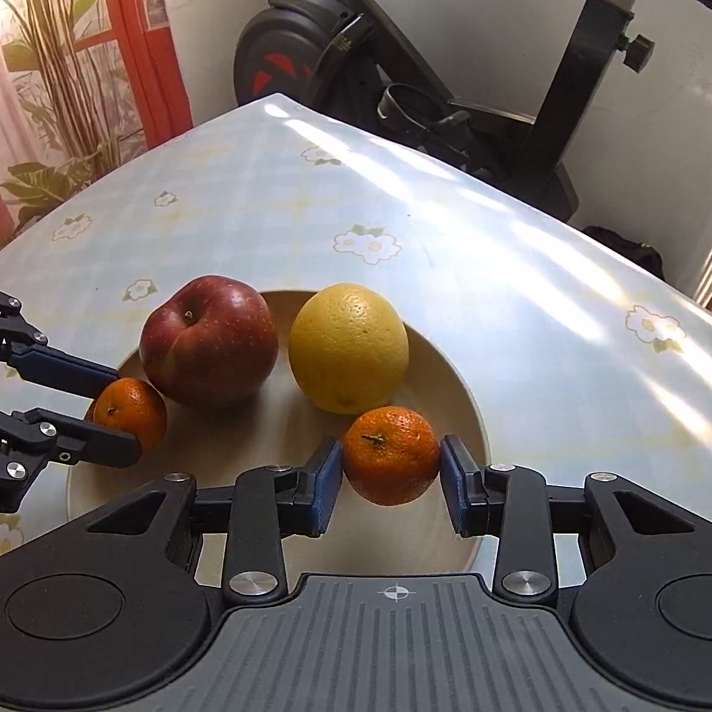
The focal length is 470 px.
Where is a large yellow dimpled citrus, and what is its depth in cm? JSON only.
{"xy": [348, 342], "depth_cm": 19.5}
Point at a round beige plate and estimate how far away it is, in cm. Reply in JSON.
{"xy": [369, 539], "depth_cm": 18.6}
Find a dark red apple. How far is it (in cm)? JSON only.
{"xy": [210, 342], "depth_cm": 18.7}
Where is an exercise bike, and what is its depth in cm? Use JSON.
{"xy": [324, 45], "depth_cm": 74.9}
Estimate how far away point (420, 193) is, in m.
0.357
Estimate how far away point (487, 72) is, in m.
0.892
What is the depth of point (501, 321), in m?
0.271
